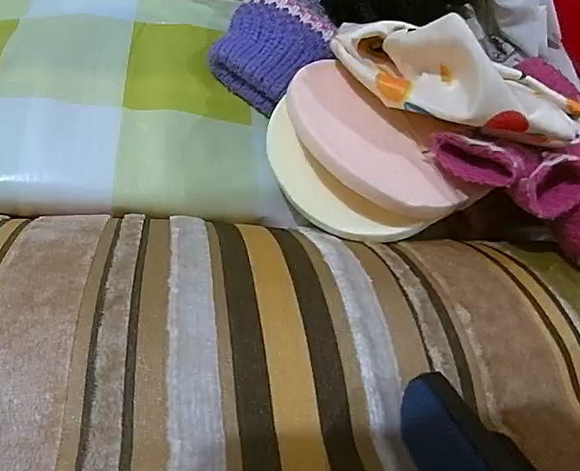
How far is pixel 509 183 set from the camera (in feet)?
0.548

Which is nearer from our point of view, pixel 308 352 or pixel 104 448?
pixel 104 448

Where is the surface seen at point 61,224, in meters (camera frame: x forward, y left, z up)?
(0.161, 0.075, 0.003)

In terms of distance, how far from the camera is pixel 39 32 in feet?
0.685

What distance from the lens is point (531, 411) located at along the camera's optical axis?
4.67 inches

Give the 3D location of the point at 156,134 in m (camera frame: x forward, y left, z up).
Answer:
(0.199, 0.052, 0.040)

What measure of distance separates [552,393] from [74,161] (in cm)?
18.0

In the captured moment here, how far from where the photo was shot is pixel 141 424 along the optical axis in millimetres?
100

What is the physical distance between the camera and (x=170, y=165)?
195mm

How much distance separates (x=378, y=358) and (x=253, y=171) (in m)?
0.104

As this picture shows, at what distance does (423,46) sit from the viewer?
0.163 meters

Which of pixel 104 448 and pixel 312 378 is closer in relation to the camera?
pixel 104 448

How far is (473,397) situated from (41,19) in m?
0.238

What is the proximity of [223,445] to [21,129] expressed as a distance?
15.1 cm

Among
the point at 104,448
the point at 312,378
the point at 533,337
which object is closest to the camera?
the point at 104,448

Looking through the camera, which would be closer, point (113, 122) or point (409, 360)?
point (409, 360)

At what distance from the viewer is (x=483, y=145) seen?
168 millimetres

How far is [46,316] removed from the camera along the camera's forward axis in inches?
4.66

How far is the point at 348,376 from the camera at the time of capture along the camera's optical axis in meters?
0.119

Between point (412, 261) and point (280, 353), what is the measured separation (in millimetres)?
62

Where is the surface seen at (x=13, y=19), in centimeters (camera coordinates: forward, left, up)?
(21.0, 12.9, 10.6)

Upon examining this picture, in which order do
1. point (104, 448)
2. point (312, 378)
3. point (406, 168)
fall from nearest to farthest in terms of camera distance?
point (104, 448)
point (312, 378)
point (406, 168)
